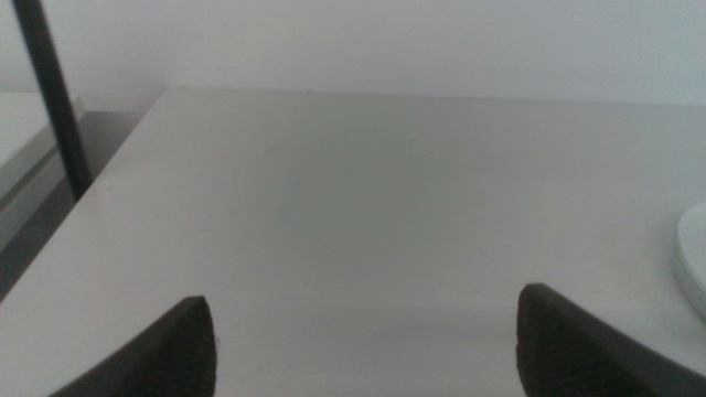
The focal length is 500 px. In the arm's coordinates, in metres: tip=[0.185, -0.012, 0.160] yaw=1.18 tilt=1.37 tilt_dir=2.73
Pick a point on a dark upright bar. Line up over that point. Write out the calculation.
Dark upright bar: at (54, 100)
Going straight down, the gripper lands: below the picture
Gap right in the picture ≈ -0.233 m
Gap up in the picture ≈ 0.291 m
Picture right, in the arm's axes = (cos(yaw), sin(yaw)) = (cos(1.18), sin(1.18)) = (0.381, 0.925)
Picture up, in the arm's axes = (-sin(yaw), cos(yaw)) = (-0.925, 0.381)
Move = gap right * picture right + gap up * picture up = -0.233 * (0.381, 0.925) + 0.291 * (-0.925, 0.381) = (-0.358, -0.105) m
Target = tip + move = (0.185, -0.012) + (-0.358, -0.105) = (-0.173, -0.117) m
Length of the move = sqrt((-0.358)^2 + (-0.105)^2) = 0.373 m
Lined up before the move (within 0.02 m)? 0.373 >= 0.02, so no
